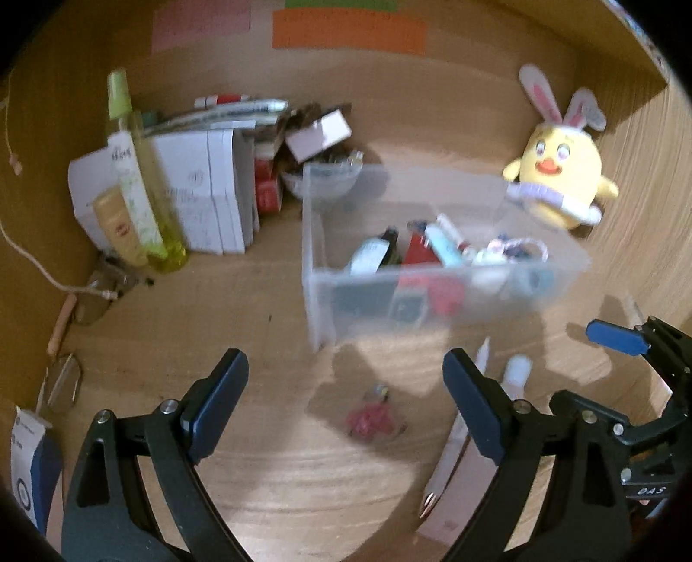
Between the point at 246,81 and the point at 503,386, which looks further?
the point at 246,81

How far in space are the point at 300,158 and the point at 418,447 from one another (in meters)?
0.302

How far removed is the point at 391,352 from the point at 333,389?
0.053 meters

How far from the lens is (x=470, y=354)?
19.2 cm

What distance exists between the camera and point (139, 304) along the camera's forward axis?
0.692 feet

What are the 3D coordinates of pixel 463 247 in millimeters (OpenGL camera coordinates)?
(117, 33, -247)

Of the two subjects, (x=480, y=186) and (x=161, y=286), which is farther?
(x=480, y=186)

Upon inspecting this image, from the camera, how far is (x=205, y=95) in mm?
262

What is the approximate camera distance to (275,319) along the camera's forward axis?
21.1cm

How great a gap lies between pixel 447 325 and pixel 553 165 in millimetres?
312

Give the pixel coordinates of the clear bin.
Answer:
(433,298)

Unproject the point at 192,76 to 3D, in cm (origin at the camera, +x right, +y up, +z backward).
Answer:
(-20.9, 27.6, -23.6)

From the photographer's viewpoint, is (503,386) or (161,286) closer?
(503,386)

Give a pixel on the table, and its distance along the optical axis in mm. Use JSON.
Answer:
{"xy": [268, 467], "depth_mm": 129}

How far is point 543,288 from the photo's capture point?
7.41 inches

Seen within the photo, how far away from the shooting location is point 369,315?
17.3 cm

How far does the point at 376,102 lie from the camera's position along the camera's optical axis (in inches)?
12.29

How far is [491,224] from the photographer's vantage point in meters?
0.321

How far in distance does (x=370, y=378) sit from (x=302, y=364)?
1.98 inches
